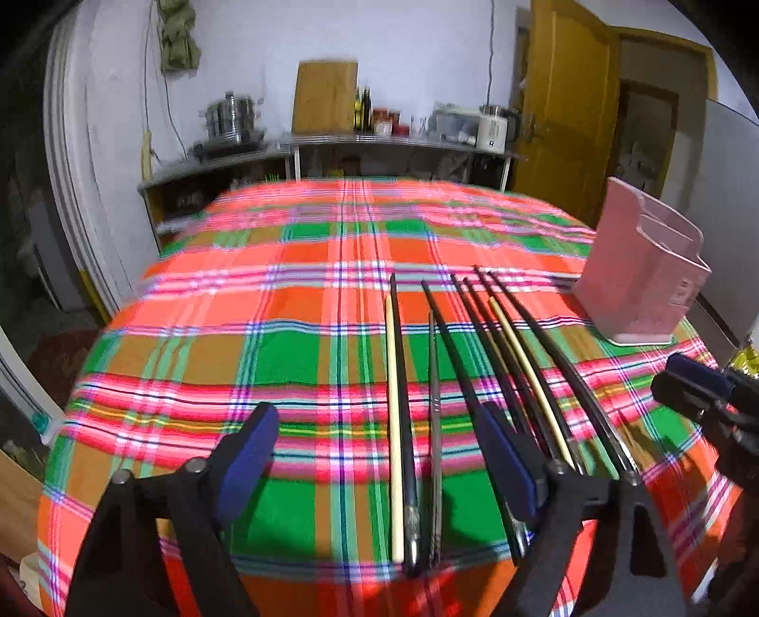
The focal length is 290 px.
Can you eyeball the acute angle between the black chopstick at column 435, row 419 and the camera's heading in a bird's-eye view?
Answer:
0 degrees
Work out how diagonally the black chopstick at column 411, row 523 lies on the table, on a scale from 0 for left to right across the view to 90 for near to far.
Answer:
86 degrees
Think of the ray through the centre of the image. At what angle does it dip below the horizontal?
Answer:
40 degrees
